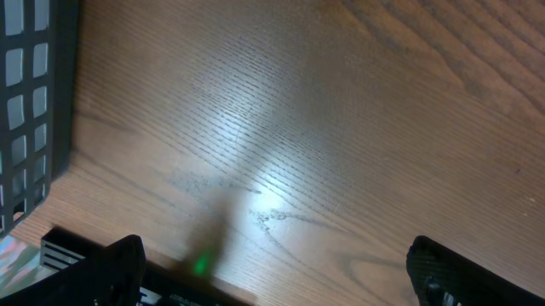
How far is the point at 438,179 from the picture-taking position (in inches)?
10.53

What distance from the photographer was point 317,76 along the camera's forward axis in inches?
9.38

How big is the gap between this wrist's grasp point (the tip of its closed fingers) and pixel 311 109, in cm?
17.7

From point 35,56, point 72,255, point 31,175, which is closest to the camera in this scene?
point 35,56

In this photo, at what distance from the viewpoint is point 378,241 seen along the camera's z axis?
12.31 inches

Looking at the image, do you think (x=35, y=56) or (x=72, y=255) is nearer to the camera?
(x=35, y=56)

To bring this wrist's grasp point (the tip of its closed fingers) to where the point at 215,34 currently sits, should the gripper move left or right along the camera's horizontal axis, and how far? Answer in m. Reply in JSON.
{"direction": "left", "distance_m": 0.050}

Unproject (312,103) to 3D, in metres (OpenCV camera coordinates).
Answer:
(0.035, -0.045, 0.250)

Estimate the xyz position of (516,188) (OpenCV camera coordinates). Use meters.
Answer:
(0.230, 0.033, 0.260)

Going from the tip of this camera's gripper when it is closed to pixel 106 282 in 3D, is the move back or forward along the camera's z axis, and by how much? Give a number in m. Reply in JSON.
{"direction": "back", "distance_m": 0.018}

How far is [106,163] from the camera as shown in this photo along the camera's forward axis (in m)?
0.315

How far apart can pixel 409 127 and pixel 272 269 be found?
0.791 ft

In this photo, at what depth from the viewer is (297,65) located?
9.30 inches

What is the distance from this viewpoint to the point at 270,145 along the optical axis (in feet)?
0.904

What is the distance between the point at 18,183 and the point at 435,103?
1.189 ft

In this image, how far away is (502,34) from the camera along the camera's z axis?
0.205 meters

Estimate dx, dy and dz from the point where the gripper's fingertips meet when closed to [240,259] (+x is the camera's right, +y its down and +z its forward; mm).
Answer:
(-43, 104, 262)

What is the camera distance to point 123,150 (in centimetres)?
30.3

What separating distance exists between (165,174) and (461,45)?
304 millimetres

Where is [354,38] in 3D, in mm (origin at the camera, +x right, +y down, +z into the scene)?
(64, -92, 220)

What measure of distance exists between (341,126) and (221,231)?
0.194 meters

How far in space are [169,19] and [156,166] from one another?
153mm

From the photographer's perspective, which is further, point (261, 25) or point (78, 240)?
point (78, 240)

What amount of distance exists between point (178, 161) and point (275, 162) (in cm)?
10.6

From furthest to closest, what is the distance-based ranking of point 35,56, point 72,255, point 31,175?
point 72,255
point 31,175
point 35,56

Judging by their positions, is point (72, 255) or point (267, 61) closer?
point (267, 61)

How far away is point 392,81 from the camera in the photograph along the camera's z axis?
0.760 ft
